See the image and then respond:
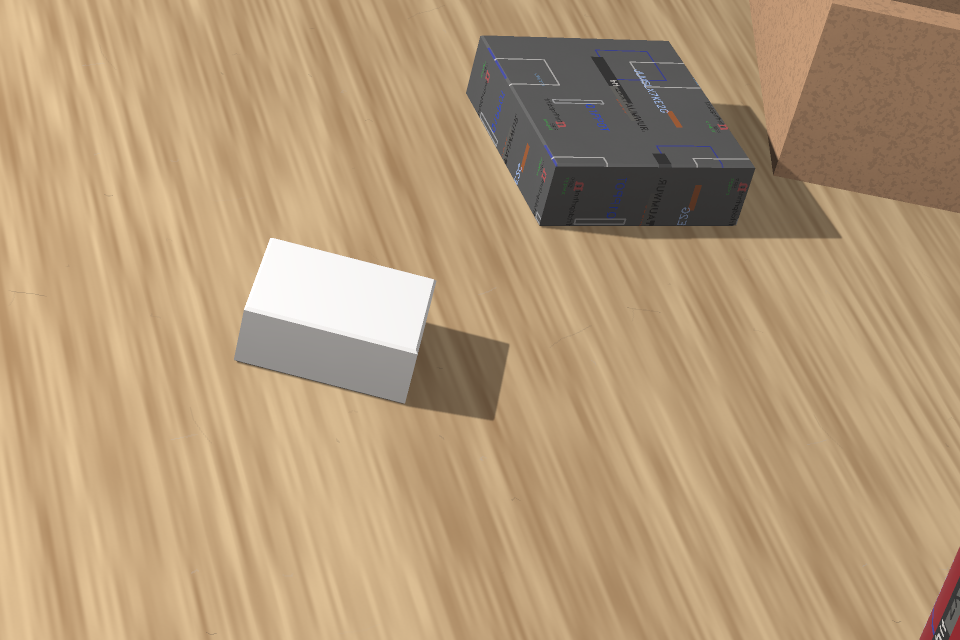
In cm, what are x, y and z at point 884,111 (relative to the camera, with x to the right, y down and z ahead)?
(15.0, -7.7, 92.8)

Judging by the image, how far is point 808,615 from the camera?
2.434 feet

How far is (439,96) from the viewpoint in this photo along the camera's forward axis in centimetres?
93.8

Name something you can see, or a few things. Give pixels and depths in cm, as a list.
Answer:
- box (607, 132): 89.0 cm

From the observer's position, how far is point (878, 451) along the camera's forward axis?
81.7cm

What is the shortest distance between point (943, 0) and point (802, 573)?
1.354 ft

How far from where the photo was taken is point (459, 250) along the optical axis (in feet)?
2.814

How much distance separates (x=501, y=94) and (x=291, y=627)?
28.3 cm

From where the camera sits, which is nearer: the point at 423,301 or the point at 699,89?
the point at 423,301

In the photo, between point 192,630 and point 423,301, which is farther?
point 423,301

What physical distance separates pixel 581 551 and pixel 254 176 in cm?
20.3

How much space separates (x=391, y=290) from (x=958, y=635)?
25.0cm

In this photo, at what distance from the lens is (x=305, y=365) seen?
2.549ft

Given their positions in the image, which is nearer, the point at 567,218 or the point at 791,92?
the point at 567,218

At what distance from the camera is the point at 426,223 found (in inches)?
34.12

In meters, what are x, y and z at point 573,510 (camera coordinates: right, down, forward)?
(0.028, 0.058, 0.757)

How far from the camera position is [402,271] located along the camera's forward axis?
802 mm

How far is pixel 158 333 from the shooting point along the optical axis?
30.83 inches
